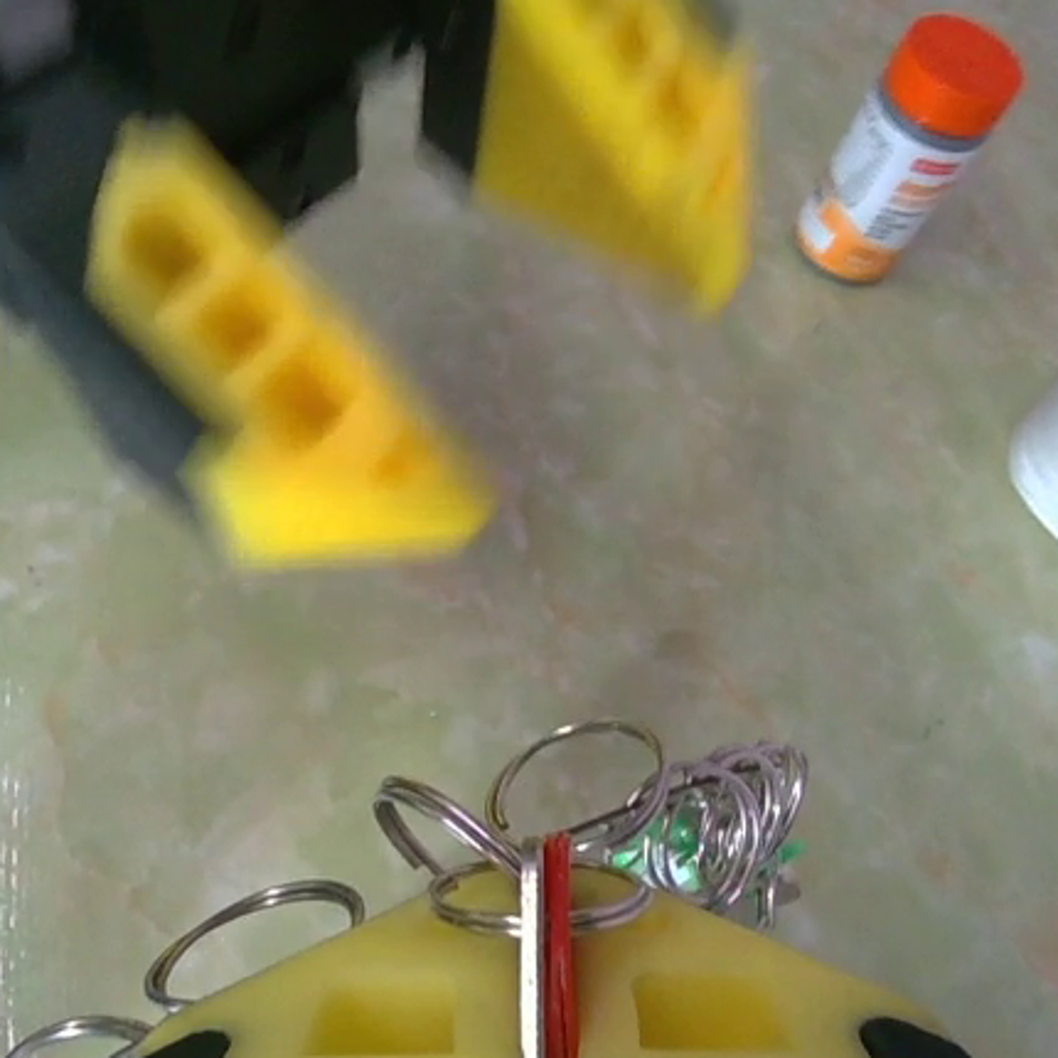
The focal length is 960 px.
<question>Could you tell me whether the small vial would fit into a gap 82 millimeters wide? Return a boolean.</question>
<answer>true</answer>
